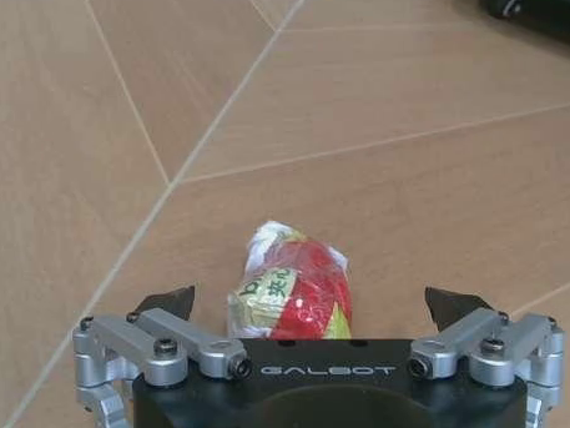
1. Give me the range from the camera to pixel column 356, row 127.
Around 335 mm.
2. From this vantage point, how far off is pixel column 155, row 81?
Its depth is about 315 mm.
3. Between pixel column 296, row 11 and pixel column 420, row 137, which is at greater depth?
The more distant is pixel column 296, row 11.
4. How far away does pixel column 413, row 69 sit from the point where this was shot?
The camera is 402 mm from pixel column 413, row 69.
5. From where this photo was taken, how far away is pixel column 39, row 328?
Around 206 mm.
